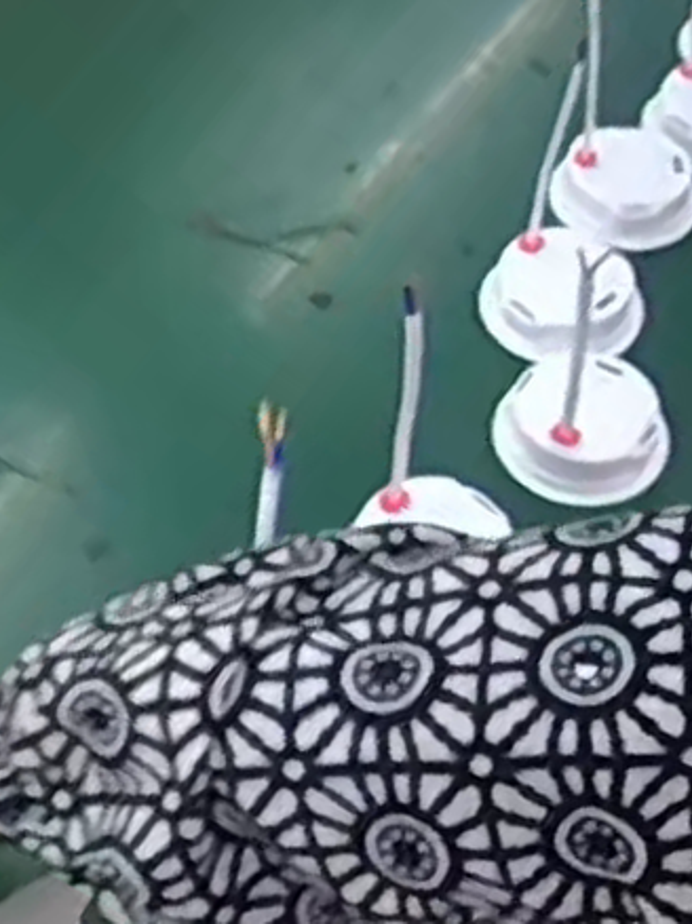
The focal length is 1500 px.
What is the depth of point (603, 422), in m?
0.61
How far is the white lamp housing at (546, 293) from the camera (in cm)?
68.1
